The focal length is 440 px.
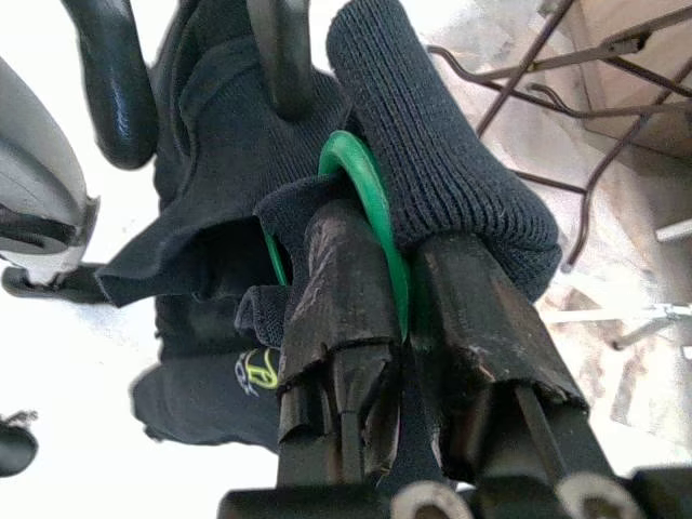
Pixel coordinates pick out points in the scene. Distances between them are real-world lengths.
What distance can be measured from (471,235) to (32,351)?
806mm

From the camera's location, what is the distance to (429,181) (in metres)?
0.067

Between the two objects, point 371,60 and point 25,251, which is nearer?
point 371,60

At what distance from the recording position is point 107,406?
0.695 m

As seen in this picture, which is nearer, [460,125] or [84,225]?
[460,125]

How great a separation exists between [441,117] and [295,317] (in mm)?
41

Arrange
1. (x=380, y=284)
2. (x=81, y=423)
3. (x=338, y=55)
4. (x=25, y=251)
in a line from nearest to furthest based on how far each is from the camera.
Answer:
(x=380, y=284), (x=338, y=55), (x=25, y=251), (x=81, y=423)

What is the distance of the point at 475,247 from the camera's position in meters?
0.064

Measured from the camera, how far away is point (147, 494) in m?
0.686

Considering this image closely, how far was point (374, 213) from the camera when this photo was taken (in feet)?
0.230

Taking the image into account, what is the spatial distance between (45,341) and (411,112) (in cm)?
79.6

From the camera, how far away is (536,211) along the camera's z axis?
70 millimetres

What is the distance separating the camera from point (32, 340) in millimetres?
679

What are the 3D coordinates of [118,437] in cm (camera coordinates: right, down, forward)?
(-36.0, 29.3, 69.2)

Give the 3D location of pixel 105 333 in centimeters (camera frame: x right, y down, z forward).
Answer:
(-39.6, 13.1, 72.0)

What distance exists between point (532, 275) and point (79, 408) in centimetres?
78.9

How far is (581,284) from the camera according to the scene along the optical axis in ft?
3.664

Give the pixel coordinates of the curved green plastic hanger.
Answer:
[374,204]
